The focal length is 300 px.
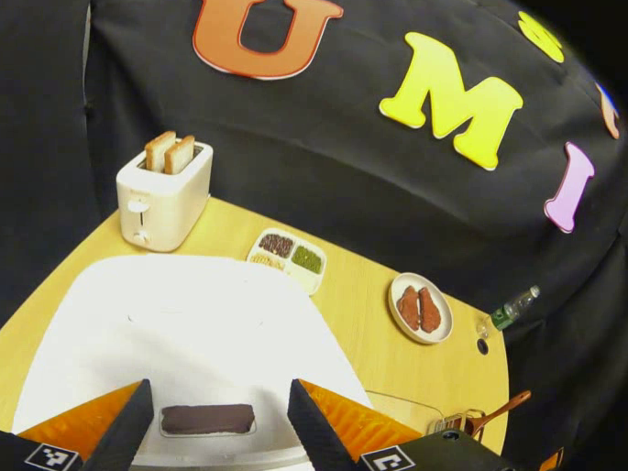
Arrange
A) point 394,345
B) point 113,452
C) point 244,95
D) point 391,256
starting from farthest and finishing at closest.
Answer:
point 391,256, point 244,95, point 394,345, point 113,452

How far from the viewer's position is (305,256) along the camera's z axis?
1.923ft

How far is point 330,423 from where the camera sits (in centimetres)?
10.1

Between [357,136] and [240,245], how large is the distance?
0.369 m

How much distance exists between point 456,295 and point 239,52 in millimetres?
923

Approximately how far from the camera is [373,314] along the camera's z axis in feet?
1.780

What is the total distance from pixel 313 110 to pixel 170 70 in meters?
0.329

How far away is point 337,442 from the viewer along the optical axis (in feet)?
0.280

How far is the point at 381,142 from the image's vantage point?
618 millimetres

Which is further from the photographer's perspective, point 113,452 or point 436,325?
point 436,325

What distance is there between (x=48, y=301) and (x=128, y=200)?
0.226 meters

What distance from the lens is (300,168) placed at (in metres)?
0.660

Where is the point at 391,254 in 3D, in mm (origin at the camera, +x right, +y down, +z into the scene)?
(219, 54, 805)

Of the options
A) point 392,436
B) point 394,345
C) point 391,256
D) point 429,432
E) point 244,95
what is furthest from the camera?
point 391,256

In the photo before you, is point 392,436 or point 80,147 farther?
point 80,147

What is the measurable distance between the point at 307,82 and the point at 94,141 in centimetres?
53.9

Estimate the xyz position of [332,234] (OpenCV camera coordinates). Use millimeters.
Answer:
(49, -5, 768)

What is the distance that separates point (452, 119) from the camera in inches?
22.28

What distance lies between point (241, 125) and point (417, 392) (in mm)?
698

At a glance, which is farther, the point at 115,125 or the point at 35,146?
the point at 115,125

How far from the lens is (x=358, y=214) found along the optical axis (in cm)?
73.1

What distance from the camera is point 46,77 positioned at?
0.327 m

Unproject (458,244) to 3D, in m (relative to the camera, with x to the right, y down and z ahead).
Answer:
(0.424, 0.015, 0.772)
